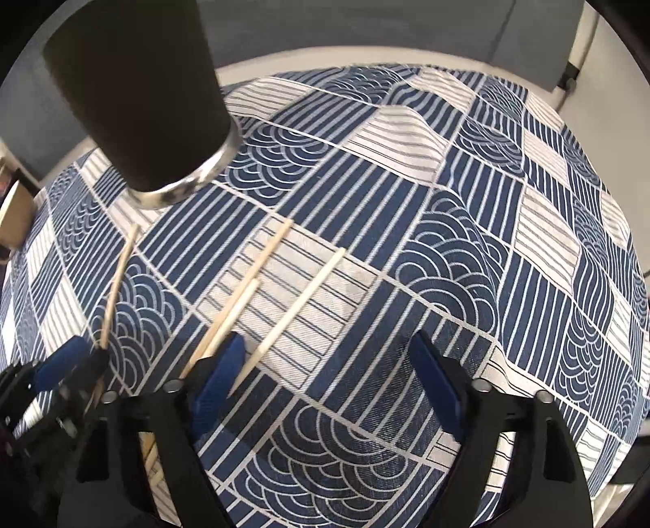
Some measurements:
Q1. Looking at this photo, is the spot at 396,472 or the spot at 467,228 farther from where the picture was taken?
A1. spot at 467,228

Q2. Looking at this photo, is the spot at 144,140 or the spot at 512,195 farther from where the picture was taken?
A2. spot at 512,195

Q3. Looking at this photo, is the spot at 129,300 or the spot at 528,200 farther from where the picture was taken?
A3. spot at 528,200

Q4. how far away is the spot at 499,337 from the camera in this shot
Use centimeters. Just the number.
A4. 11.4

Q5. Give an estimate of the distance between the spot at 144,140 and the spot at 512,195. Use centimeters. Just the number.
A5. 26.9

